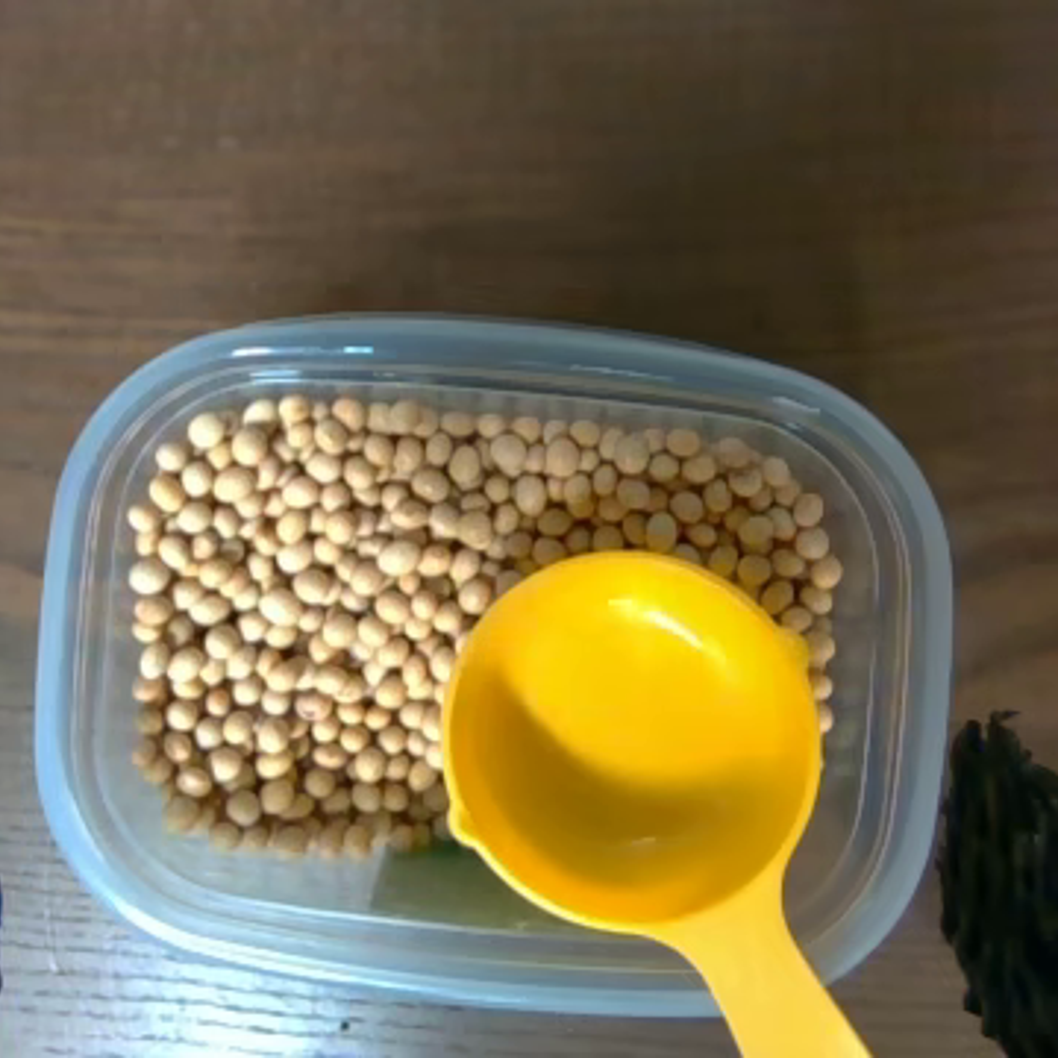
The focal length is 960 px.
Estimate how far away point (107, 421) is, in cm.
17.3
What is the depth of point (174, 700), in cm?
18.9
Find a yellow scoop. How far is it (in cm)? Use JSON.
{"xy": [630, 709], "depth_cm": 17.6}
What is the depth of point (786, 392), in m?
0.17
